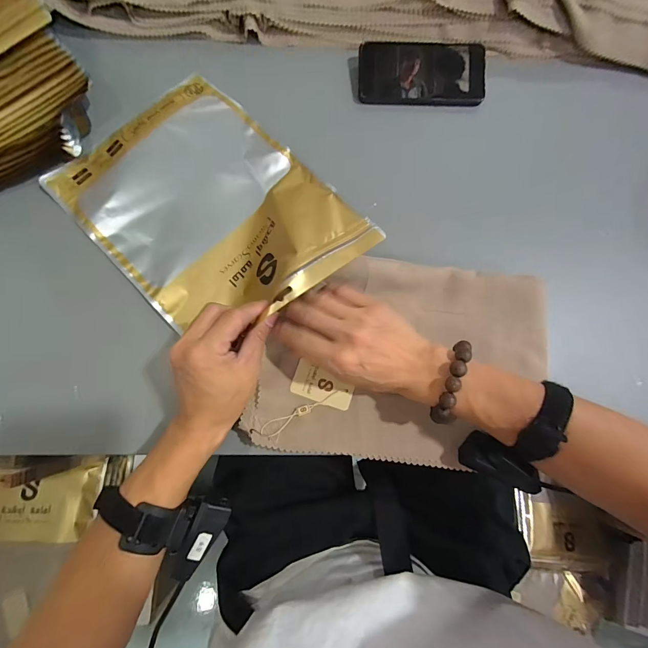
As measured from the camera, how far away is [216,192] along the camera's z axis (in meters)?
0.42

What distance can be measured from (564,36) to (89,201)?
2.124ft

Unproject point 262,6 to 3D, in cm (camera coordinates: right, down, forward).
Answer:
(-7.9, -41.2, 43.6)

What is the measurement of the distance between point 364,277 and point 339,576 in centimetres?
32.6

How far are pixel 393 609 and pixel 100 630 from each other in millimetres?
240

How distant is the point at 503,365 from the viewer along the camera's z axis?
356 millimetres

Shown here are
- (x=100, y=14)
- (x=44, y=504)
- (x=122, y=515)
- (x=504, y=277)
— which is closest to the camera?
(x=122, y=515)

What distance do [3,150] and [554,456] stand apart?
2.153 feet

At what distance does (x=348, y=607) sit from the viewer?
1.029 ft

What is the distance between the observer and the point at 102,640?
0.25m

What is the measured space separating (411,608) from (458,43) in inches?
25.66

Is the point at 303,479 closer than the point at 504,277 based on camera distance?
No

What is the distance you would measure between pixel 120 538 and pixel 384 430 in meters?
0.25

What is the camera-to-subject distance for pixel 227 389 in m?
0.30

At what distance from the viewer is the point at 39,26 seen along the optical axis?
1.322ft

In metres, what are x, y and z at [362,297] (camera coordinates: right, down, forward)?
(0.035, -0.025, 0.311)

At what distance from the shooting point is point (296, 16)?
447mm

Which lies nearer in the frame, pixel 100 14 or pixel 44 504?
pixel 100 14

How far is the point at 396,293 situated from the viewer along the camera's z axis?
0.37 meters

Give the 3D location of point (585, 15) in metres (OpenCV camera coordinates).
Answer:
(0.333, -0.393, 0.428)

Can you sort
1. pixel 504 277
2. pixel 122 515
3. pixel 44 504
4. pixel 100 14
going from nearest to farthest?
pixel 122 515, pixel 504 277, pixel 100 14, pixel 44 504

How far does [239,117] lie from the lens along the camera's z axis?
0.43 m

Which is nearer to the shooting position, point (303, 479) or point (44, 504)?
point (303, 479)
